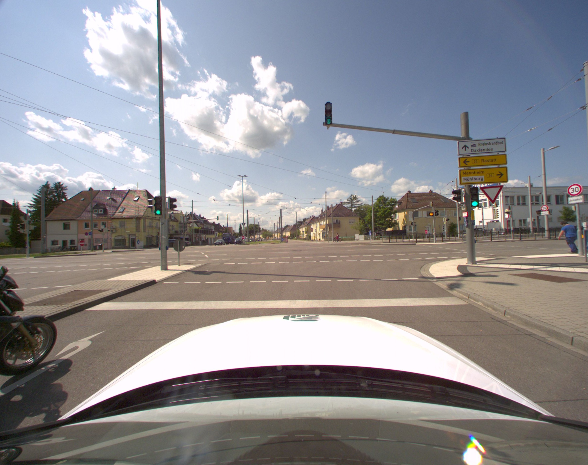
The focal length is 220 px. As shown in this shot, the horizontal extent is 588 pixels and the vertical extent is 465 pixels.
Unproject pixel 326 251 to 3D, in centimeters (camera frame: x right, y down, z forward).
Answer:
(211, 145, 1627)

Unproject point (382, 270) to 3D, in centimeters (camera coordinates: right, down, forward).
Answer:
(332, 152, 864)

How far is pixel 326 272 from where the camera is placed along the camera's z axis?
27.1ft

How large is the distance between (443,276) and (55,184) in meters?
116

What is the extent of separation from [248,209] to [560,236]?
52.6m

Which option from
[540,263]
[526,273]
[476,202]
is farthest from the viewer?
[476,202]

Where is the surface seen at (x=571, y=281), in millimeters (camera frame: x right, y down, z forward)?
(7011, 1276, 5648)

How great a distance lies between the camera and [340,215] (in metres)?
59.8

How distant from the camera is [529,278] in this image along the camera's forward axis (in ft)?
20.0

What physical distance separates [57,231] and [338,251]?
187 ft

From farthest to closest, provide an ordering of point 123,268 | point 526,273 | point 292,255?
point 292,255 > point 123,268 > point 526,273

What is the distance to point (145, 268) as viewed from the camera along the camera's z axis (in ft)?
34.0

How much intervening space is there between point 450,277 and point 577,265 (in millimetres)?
5212

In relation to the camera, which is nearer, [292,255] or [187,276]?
[187,276]

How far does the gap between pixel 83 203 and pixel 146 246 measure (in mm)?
16380

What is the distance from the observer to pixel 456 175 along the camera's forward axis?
358 inches

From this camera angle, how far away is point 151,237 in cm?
4769

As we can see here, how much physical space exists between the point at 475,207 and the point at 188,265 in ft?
220

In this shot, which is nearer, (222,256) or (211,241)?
(222,256)

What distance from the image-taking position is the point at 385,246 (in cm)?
1860

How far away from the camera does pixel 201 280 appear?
736 cm

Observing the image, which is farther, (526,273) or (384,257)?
(384,257)

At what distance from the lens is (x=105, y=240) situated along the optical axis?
43718 mm
